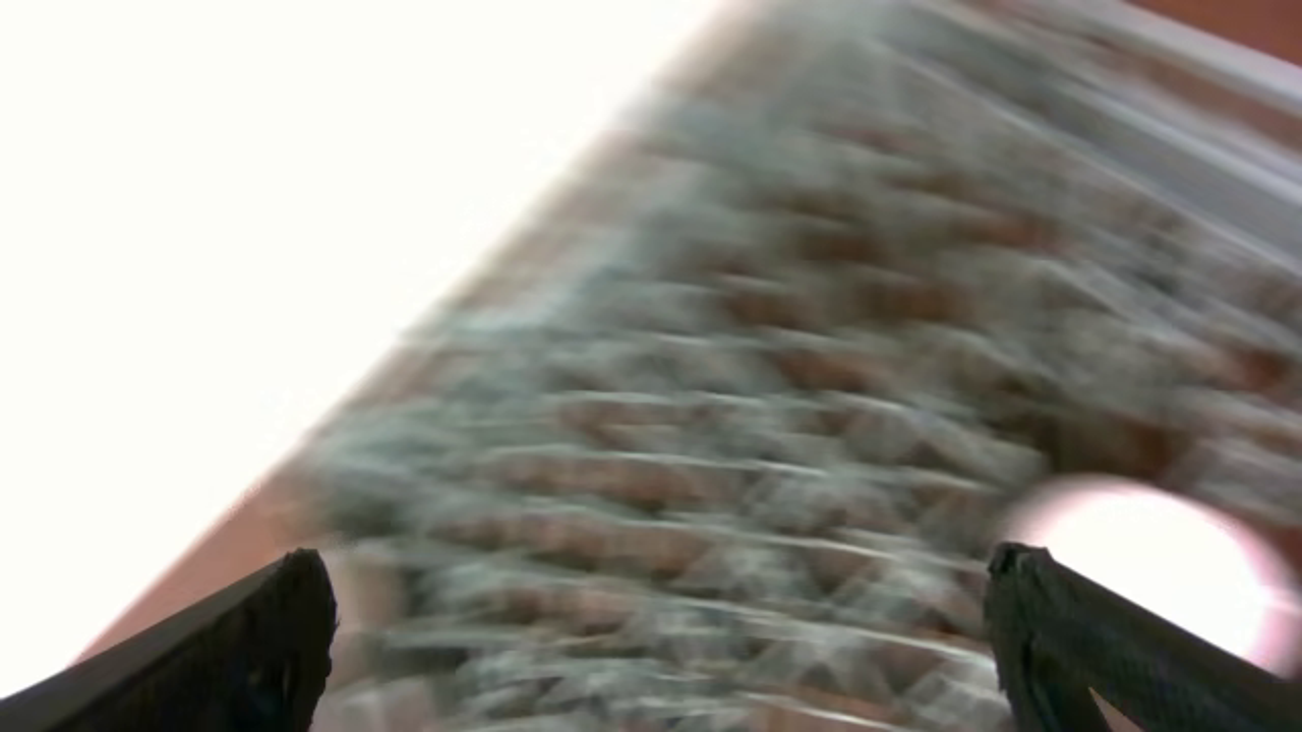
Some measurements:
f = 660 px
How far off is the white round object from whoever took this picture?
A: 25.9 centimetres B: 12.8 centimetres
A
